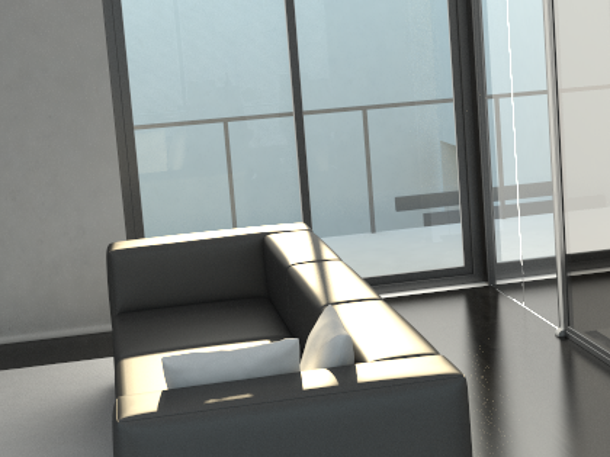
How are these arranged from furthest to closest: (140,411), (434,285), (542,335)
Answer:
(434,285)
(542,335)
(140,411)

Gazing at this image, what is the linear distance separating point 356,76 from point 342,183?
0.61 metres

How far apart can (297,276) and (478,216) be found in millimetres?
2786

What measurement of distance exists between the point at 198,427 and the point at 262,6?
13.5ft

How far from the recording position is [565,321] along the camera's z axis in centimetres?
610

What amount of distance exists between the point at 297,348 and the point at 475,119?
3.96 metres

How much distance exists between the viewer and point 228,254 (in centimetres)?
575

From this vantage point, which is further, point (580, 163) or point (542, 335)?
point (542, 335)

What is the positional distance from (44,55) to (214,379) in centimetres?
372

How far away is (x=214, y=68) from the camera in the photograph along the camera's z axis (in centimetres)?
703

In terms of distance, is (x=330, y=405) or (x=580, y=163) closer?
(x=330, y=405)

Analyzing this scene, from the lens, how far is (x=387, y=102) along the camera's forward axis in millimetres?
7235

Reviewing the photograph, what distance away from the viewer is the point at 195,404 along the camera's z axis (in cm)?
330

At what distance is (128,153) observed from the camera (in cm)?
703

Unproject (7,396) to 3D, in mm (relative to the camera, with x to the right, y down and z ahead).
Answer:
(-1330, 756, 5910)

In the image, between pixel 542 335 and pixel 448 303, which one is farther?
pixel 448 303

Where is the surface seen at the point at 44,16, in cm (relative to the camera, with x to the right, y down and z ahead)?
(-135, -110, 676)

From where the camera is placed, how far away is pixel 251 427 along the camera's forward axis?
3.28m

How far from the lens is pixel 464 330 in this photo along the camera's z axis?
641cm

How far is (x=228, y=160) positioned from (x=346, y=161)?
66cm

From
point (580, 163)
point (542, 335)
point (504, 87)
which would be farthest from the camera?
point (504, 87)

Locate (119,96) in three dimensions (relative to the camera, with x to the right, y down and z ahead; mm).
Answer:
(-989, -710, 6977)

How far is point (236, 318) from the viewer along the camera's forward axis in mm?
5363
